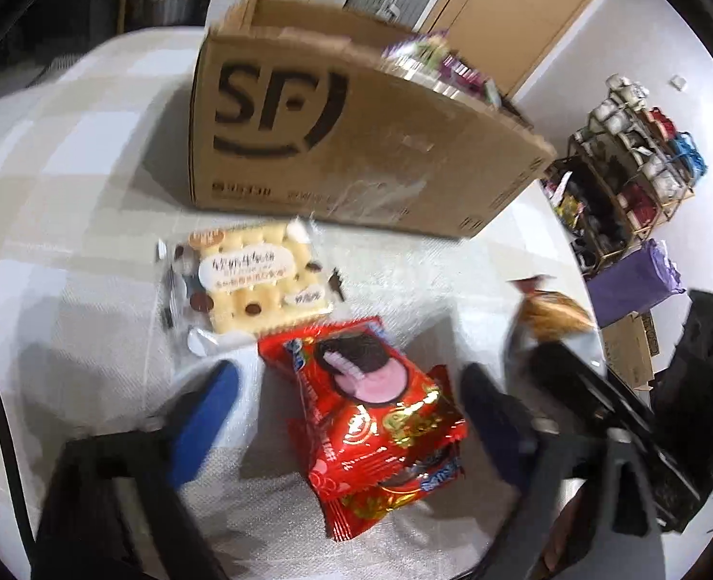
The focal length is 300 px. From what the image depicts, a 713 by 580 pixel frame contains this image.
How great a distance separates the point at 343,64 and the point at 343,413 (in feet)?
0.41

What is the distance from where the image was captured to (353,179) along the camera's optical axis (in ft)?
0.46

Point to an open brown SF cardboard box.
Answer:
(348, 139)

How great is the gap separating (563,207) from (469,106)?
114.9cm

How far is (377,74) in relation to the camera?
3.54 inches

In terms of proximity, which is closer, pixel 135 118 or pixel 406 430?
pixel 406 430

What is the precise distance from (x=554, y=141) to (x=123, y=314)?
2510 millimetres

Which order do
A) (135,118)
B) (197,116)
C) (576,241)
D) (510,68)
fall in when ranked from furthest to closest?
(510,68)
(576,241)
(135,118)
(197,116)

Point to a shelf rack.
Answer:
[636,158]

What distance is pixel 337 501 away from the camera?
0.10 meters

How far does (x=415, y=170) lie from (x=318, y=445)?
0.13 m

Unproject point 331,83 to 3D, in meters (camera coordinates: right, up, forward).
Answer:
(-0.009, 0.077, 0.091)

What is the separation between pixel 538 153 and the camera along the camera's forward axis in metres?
0.13

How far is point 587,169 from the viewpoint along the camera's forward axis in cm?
128.4

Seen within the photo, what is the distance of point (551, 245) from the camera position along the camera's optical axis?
1.007ft

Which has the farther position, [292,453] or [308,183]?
[308,183]

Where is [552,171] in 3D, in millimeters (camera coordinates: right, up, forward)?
(1297, 769, 1514)

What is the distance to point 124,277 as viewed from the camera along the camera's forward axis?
0.375 feet

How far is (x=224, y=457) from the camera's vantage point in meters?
0.10
